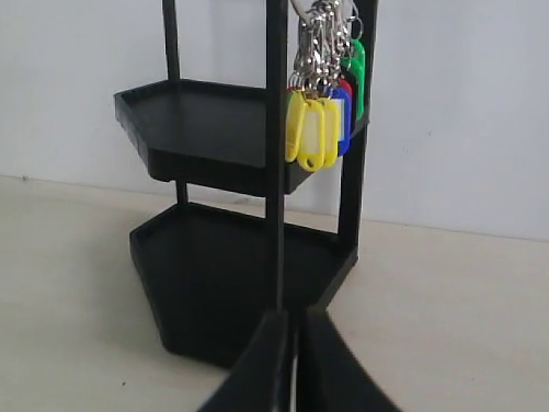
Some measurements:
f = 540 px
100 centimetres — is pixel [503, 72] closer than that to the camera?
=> yes
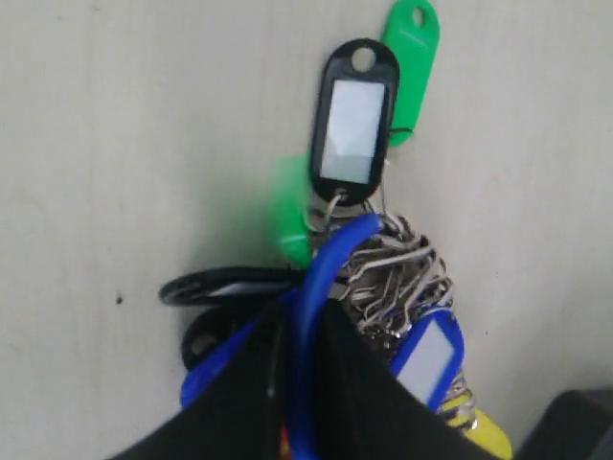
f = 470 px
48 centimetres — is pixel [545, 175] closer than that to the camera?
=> yes
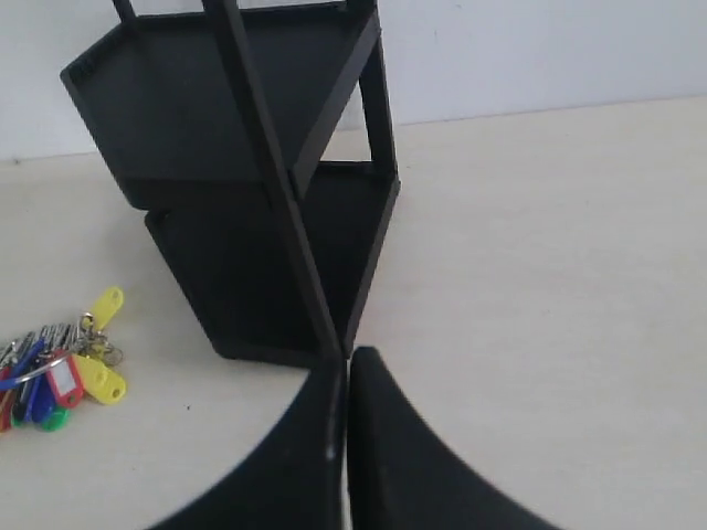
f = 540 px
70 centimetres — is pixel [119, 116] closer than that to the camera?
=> yes
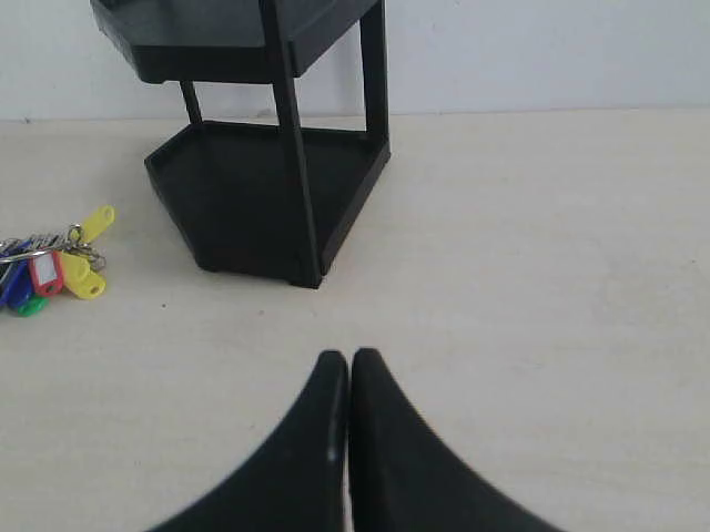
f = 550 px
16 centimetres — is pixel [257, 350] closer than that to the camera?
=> no
